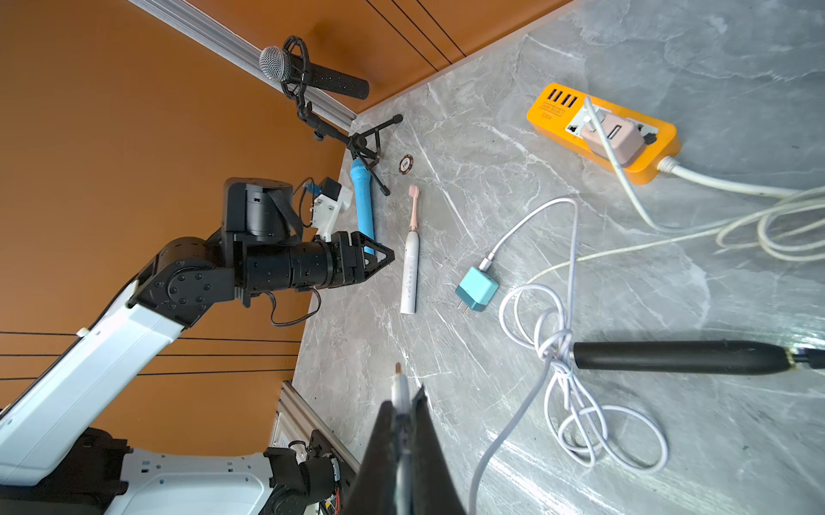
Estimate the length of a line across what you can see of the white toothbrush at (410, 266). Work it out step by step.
Physical span ≈ 21.7 cm
Opposite edges: (407, 313), (416, 186)
Apparent span = √((416 - 407)² + (313 - 186)²) = 127 px
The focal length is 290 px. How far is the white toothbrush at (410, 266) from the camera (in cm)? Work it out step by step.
Distance = focal length · physical span / apparent span = 290 · 21.7 / 127 = 49.6 cm
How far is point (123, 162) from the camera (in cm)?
56.6
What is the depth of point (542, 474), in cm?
31.0
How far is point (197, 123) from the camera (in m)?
0.641
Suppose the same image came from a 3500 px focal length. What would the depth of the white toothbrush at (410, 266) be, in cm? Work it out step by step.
Distance = focal length · physical span / apparent span = 3500 · 21.7 / 127 = 598.0 cm
